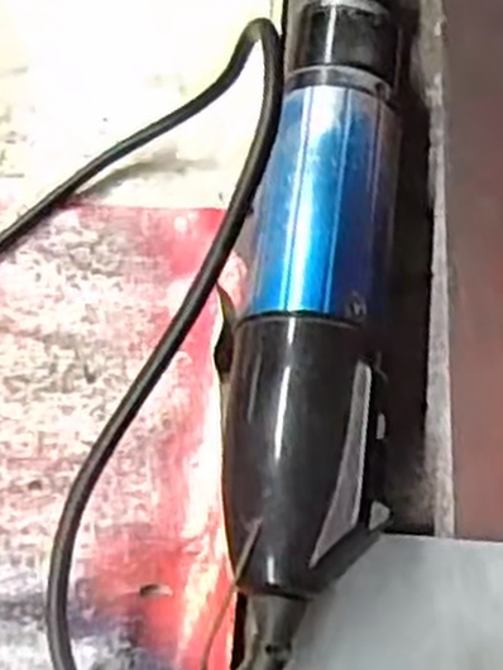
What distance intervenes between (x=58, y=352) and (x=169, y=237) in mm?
48

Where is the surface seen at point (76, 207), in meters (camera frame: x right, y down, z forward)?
(-0.054, -0.040, 0.315)

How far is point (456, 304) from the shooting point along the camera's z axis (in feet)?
0.975

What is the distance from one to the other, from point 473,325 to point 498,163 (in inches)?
2.15

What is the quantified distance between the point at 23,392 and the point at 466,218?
14.2 centimetres

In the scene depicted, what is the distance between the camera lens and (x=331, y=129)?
276 mm

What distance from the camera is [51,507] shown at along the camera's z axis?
0.283 meters

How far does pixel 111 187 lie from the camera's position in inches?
12.56

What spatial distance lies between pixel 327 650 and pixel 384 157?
13.3 centimetres

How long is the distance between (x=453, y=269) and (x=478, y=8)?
0.098 metres

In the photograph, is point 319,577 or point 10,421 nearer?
point 319,577

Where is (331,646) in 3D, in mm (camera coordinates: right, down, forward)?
(21, 78, 259)

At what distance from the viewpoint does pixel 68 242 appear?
0.311 metres

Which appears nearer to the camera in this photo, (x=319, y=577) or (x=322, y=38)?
(x=319, y=577)

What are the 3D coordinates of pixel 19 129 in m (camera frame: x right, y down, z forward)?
(-0.075, -0.067, 0.327)

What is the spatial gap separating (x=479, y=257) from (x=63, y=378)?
129 mm

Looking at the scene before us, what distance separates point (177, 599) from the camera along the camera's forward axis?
0.272 m

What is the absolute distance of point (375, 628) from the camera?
0.856 feet

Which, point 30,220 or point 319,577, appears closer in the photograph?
point 319,577

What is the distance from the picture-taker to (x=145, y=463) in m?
0.286

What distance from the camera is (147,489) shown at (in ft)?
0.931
